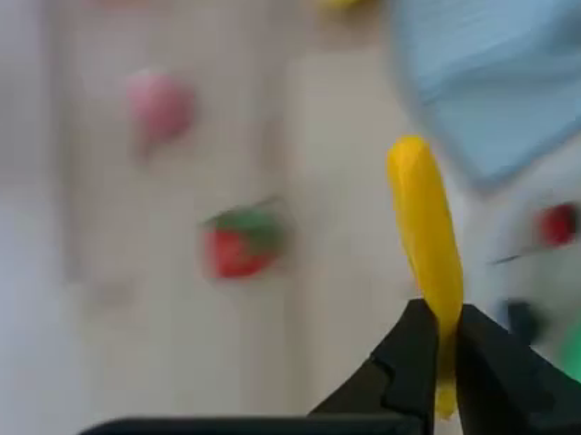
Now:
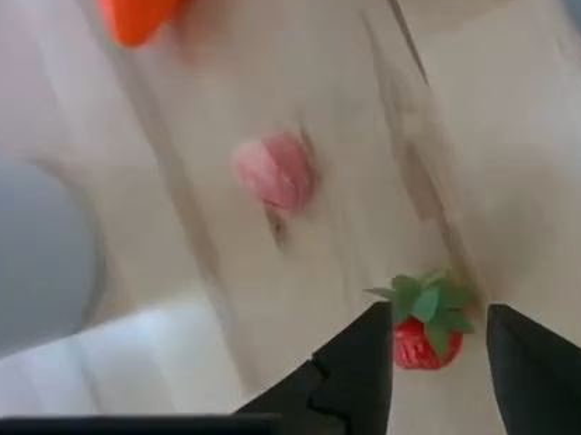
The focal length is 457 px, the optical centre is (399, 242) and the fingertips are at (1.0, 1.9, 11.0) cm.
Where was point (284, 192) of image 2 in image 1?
[159, 122]
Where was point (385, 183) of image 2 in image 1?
[246, 141]
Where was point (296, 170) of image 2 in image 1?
[176, 108]
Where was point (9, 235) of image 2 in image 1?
out of view
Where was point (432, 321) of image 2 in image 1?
[251, 237]
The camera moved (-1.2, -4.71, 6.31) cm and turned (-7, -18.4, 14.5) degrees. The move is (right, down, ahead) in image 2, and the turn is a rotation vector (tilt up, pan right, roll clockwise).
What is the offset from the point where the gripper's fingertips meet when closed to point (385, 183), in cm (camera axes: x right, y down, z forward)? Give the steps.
Same point in image 1: (246, 141)
Lens distortion: small
Without the rotation = (246, 141) rotated by (7, 18.4, -14.5) degrees = (368, 112)
Disparity in y = 112 − 183 = -71 px
Pixels from centre = 112 − 242 = -130 px
Depth = (focal length × move down − pixels from centre × move ahead) ÷ disparity = (457 × (-4.71) − (-130) × 6.31) ÷ (-71) = (-2152.47 − (-820.3)) ÷ (-71) = -1332.17 ÷ (-71) = 18.8 cm
Right of the camera = (x − centre x) × depth ÷ focal length = (385 − 399) × 18.8 ÷ 457 = -0.6 cm
Down from the camera = (y − centre y) × depth ÷ focal length = (183 − 242) × 18.8 ÷ 457 = -2.4 cm
From the fingertips = (right, down, depth) − fingertips = (-0.6, -2.4, 18.8) − (1.0, 1.9, 11.0) = (-1.6, -4.3, 7.8) cm
If I closed now, would that point be between the fingertips? no
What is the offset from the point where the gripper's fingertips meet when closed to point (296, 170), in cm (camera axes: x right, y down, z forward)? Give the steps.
Same point in image 1: (176, 108)
Lens distortion: small
Without the rotation = (176, 108) rotated by (7, 18.4, -14.5) degrees = (302, 102)
Disparity in y = 102 − 170 = -68 px
Pixels from centre = 102 − 242 = -140 px
Depth = (focal length × move down − pixels from centre × move ahead) ÷ disparity = (457 × (-4.71) − (-140) × 6.31) ÷ (-68) = (-2152.47 − (-883.4)) ÷ (-68) = -1269.07 ÷ (-68) = 18.7 cm
Right of the camera = (x − centre x) × depth ÷ focal length = (296 − 399) × 18.7 ÷ 457 = -4.2 cm
Down from the camera = (y − centre y) × depth ÷ focal length = (170 − 242) × 18.7 ÷ 457 = -2.9 cm
From the fingertips = (right, down, depth) − fingertips = (-4.2, -2.9, 18.7) − (1.0, 1.9, 11.0) = (-5.2, -4.8, 7.7) cm
If I closed now, would that point be between the fingertips? no
